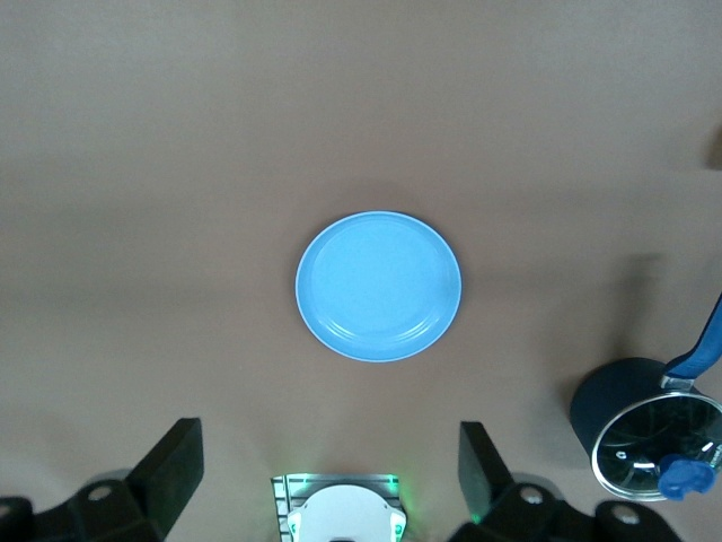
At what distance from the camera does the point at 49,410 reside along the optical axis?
0.63 m

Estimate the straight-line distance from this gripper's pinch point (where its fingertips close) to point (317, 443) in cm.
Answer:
51.5

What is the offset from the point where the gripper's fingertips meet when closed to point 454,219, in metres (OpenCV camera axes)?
(0.116, -0.122, 0.348)

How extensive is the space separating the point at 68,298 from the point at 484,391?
0.56m

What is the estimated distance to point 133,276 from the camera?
1.794 feet

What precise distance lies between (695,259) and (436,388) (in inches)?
14.08

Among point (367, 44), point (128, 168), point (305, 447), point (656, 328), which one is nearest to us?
point (367, 44)

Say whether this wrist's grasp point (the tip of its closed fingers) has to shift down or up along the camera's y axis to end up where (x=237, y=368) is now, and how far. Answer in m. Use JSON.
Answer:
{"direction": "down", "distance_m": 0.071}

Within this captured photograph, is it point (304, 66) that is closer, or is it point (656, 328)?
point (304, 66)

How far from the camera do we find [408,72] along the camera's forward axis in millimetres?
455

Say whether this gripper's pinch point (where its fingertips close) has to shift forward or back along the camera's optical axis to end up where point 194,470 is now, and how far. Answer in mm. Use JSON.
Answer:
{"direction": "back", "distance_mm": 20}

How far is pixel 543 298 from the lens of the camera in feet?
1.79

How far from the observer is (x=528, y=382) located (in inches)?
23.30

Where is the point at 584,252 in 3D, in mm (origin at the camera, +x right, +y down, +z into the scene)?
(266, -25, 523)

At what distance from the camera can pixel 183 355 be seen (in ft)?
1.93

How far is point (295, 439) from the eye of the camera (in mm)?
637

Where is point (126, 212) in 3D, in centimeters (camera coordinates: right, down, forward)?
(-28.2, -7.1, 51.7)

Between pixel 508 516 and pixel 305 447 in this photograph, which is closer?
pixel 508 516

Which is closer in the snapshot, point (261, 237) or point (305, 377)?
point (261, 237)

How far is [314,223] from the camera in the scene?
51.7 cm

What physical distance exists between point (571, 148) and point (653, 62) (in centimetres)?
11.1

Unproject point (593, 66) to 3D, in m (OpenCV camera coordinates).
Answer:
(0.239, -0.214, 0.448)

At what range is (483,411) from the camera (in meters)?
0.61

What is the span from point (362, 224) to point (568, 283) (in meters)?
0.27

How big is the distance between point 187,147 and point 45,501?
63.0 cm

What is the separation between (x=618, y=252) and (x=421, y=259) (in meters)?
0.24

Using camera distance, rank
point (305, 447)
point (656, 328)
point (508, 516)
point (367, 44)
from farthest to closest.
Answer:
point (305, 447), point (656, 328), point (367, 44), point (508, 516)
